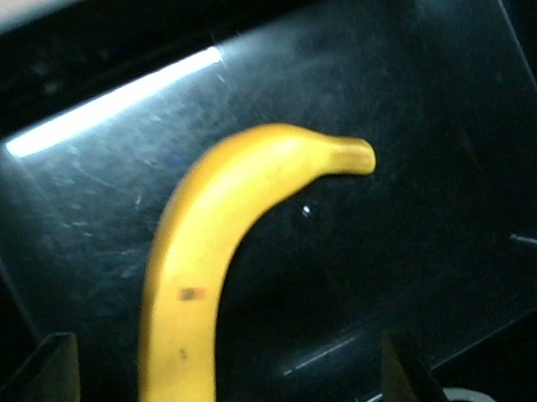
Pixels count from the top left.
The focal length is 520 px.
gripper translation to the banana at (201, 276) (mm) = left 18 / up 0 / forward 63
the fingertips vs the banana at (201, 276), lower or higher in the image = lower
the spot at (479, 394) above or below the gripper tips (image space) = below
